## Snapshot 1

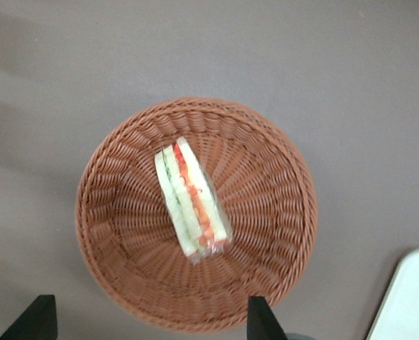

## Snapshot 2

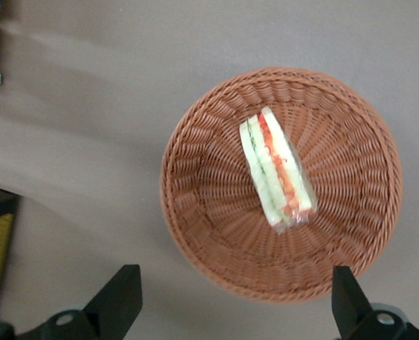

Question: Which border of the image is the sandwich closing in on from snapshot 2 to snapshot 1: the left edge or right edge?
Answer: Left edge

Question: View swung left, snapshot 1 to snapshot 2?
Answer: Yes

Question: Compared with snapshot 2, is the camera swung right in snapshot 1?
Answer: Yes

